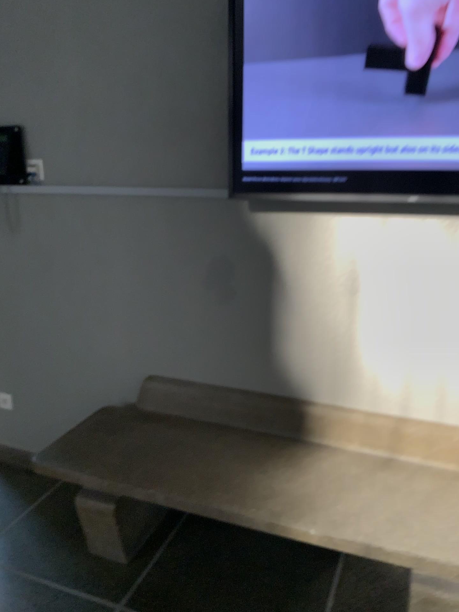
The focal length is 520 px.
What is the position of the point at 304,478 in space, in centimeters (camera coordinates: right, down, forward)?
(26, 60, 179)

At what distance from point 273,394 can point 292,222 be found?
70 centimetres

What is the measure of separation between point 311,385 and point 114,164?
1.19 m

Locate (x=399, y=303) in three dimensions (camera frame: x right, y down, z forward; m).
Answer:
(0.60, -0.01, 1.83)

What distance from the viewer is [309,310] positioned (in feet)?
6.46

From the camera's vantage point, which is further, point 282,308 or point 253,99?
point 282,308

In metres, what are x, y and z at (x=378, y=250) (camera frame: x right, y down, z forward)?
(0.52, -0.19, 1.81)

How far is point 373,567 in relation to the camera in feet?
6.53

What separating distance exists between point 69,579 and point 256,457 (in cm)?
85

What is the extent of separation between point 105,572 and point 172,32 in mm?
2038

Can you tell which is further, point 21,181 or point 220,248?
point 21,181

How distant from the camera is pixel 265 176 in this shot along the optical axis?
182 cm

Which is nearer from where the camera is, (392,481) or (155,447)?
(392,481)

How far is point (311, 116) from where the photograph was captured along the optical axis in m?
1.70

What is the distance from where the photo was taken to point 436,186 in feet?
5.29

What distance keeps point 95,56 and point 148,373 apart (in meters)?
1.32

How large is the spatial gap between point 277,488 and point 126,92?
1.57m

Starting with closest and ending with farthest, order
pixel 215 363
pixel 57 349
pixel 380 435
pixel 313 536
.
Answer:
pixel 313 536, pixel 380 435, pixel 215 363, pixel 57 349

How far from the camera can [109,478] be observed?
5.96ft

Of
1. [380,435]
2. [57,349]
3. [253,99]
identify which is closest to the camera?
[253,99]

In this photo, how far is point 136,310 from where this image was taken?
2263 millimetres

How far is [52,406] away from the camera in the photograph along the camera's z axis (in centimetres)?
260

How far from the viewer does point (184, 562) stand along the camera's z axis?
6.65ft
